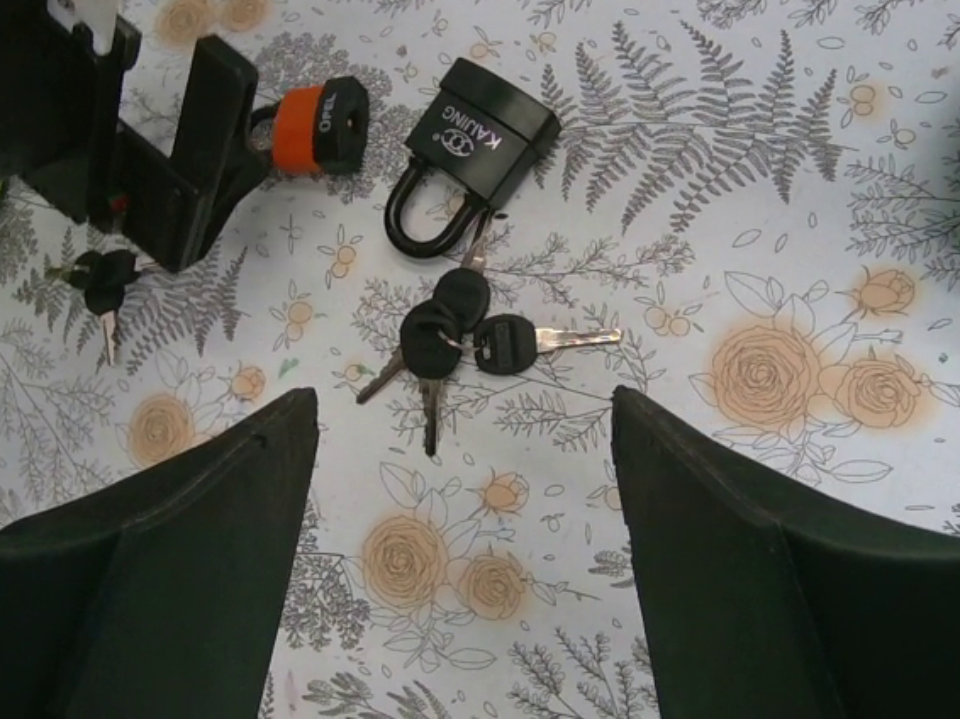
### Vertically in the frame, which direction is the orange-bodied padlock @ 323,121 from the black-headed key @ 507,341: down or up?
up

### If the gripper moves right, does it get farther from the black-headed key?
No.

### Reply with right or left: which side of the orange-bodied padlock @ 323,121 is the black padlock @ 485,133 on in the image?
right

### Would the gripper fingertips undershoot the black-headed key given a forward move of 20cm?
No.

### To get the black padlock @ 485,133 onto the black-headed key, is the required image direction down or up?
down

